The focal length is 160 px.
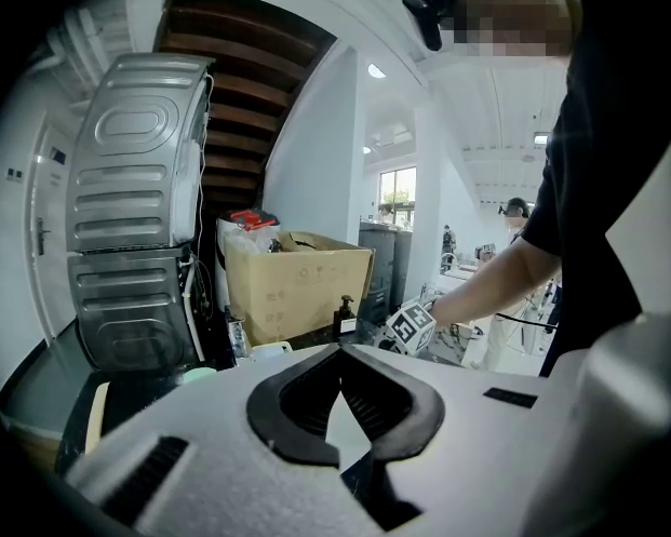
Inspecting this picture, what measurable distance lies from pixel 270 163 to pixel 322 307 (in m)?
1.906

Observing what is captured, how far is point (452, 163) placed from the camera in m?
2.147

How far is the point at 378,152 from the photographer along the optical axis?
12.326 ft

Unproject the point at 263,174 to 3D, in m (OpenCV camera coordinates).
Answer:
(-0.885, -1.141, 1.721)

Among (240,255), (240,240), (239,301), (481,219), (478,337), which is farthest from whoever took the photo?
(481,219)

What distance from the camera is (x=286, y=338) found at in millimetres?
551

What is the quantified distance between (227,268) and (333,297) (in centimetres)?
48.5

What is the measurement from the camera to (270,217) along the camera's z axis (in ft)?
4.325

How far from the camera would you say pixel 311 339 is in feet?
1.816

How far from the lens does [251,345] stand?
18.86 inches

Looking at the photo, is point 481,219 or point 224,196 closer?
point 224,196

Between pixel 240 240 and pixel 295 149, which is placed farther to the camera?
pixel 295 149

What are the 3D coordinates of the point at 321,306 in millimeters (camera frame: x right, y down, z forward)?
(-54, 146, 616)

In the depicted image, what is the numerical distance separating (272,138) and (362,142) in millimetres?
1098

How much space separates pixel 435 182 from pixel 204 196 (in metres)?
2.557

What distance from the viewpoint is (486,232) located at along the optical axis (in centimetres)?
408.9

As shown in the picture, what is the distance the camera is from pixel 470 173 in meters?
2.543

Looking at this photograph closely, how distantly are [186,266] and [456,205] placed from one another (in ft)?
19.393

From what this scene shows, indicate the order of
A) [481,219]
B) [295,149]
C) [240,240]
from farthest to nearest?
[481,219] → [295,149] → [240,240]

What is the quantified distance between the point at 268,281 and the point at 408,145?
4719 millimetres

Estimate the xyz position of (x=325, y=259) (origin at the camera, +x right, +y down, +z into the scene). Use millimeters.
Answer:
(-34, -30, 562)

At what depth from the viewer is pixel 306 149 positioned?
1123 mm

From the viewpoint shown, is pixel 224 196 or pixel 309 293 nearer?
pixel 309 293
